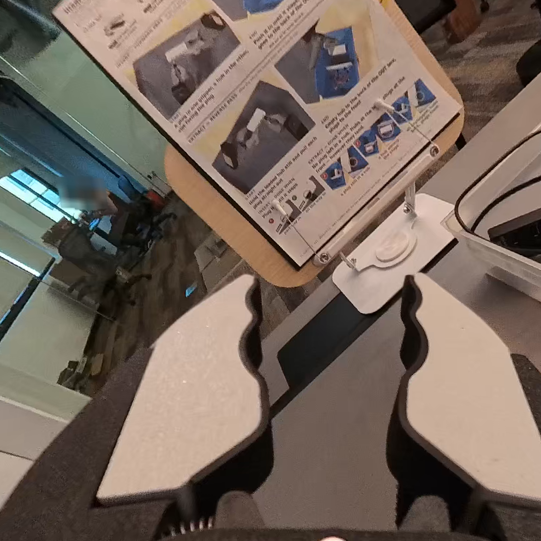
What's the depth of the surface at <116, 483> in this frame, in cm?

6.5

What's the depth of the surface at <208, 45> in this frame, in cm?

47.3

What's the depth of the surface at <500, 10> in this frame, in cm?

254.9

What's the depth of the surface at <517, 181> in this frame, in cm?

49.2

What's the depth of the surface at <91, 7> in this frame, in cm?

52.0

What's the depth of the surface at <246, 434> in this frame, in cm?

7.0

